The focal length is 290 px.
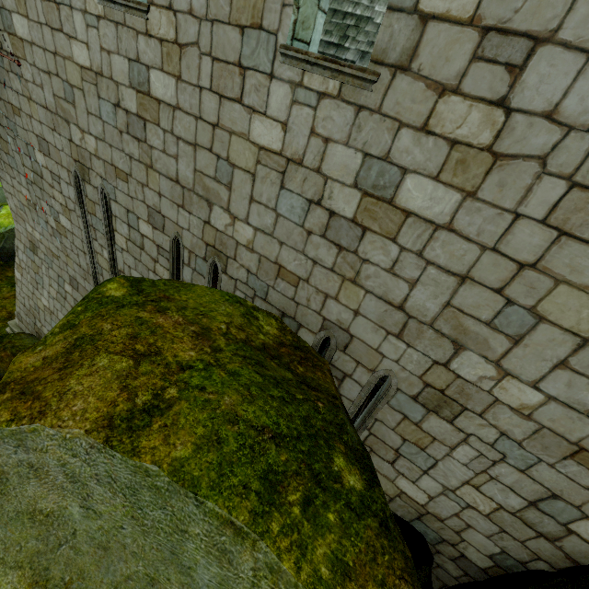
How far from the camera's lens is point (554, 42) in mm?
2059

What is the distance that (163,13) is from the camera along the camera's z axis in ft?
12.0

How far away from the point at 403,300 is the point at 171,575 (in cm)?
309

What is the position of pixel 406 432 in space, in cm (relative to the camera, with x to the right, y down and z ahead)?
(158, 195, 417)

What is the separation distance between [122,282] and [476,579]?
6.70m

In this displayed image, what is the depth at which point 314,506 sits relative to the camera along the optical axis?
1.86 metres

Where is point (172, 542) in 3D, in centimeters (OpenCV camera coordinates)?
(-76, 154, 183)

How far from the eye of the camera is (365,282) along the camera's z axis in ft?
11.8

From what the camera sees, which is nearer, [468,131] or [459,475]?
[468,131]

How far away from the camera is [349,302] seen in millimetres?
3846

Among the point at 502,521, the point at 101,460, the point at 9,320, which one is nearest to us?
the point at 101,460

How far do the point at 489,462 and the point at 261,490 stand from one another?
3.27 m

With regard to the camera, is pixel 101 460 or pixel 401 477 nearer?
pixel 101 460

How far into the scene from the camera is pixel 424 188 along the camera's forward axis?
9.35 ft

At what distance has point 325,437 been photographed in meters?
2.33

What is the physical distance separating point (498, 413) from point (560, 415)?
0.54m

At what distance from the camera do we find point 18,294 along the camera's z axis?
1134 cm

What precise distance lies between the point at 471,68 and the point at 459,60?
120 millimetres

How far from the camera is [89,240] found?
7.41 metres

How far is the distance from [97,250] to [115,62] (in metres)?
4.34

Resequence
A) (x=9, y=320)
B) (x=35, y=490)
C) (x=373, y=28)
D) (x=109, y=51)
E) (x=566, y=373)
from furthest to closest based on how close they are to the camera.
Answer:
(x=373, y=28)
(x=9, y=320)
(x=109, y=51)
(x=566, y=373)
(x=35, y=490)

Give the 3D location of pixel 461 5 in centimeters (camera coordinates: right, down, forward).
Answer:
(127, -219, 224)

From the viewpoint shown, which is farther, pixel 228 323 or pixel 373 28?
pixel 373 28
